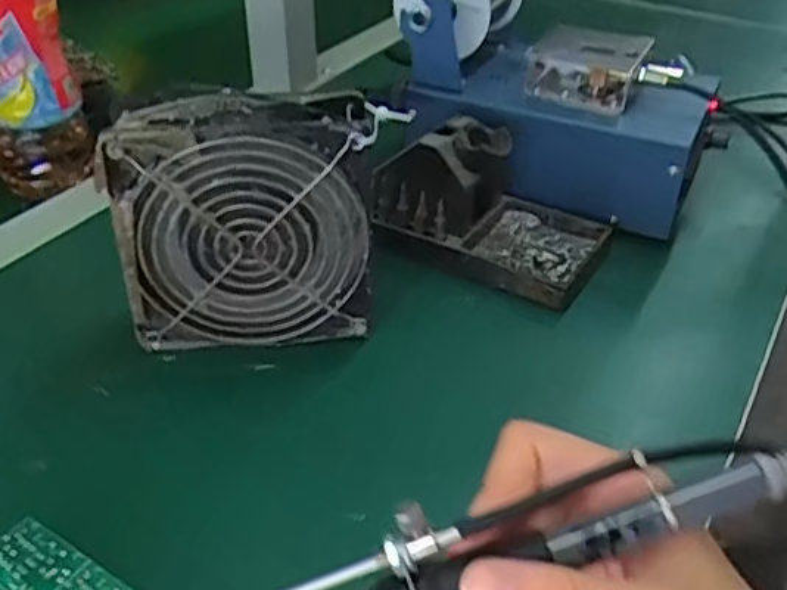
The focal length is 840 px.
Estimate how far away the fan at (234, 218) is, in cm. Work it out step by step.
Endpoints: (99, 186), (367, 186)
Real size ≈ 13.0 cm
Size in the image = 367 − 99 = 268 px
Distance from the camera = focal length × real size / size in the image = 840 × 13.0 / 268 = 40.7 cm
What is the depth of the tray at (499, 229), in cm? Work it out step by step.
Endpoints: (379, 164), (599, 266)
Real size ≈ 13.9 cm
Size in the image = √((599 − 379)² + (266 − 164)²) = 242 px
Distance from the camera = focal length × real size / size in the image = 840 × 13.9 / 242 = 48.2 cm
